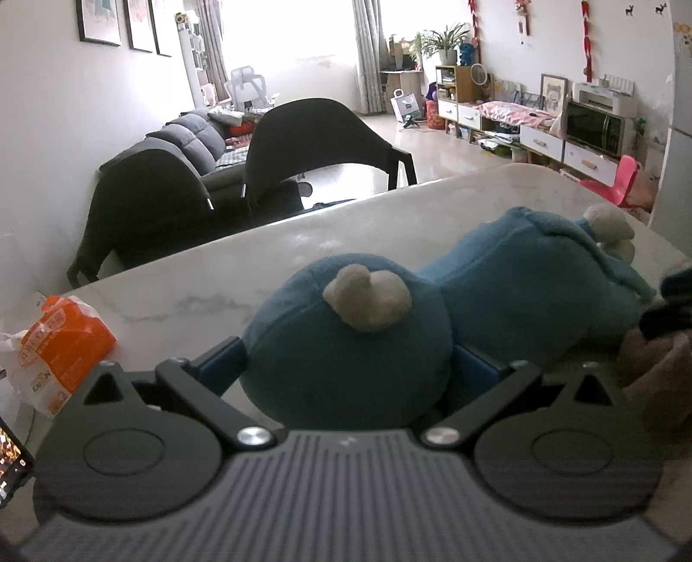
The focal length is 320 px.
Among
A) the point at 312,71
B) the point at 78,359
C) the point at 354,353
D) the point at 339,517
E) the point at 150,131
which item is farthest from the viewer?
the point at 312,71

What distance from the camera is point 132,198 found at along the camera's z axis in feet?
2.698

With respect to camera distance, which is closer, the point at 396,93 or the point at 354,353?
the point at 354,353

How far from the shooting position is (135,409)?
6.2 cm

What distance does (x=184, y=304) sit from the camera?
30.5cm

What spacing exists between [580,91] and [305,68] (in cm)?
365.3

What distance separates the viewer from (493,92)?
2570 mm

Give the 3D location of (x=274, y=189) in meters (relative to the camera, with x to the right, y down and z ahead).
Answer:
(-0.258, -0.276, 1.073)

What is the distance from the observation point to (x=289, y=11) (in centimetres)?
333.2

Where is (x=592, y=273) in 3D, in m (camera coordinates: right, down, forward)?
(0.161, 0.002, 0.168)

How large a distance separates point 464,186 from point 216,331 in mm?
382

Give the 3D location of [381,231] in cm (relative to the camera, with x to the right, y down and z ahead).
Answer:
(3.7, -4.4, 37.0)

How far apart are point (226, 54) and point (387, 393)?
479.2cm

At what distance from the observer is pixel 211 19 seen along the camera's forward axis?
305.8 centimetres

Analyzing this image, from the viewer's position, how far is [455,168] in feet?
7.940

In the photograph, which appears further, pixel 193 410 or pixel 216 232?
pixel 216 232

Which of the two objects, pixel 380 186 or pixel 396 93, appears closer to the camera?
pixel 380 186

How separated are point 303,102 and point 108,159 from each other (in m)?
0.961

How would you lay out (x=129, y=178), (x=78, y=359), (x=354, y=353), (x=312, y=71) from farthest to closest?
1. (x=312, y=71)
2. (x=129, y=178)
3. (x=78, y=359)
4. (x=354, y=353)

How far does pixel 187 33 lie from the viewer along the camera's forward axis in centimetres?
256.6

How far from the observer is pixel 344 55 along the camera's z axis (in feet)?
12.793

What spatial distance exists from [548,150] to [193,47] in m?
3.834

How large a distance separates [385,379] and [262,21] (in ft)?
15.880
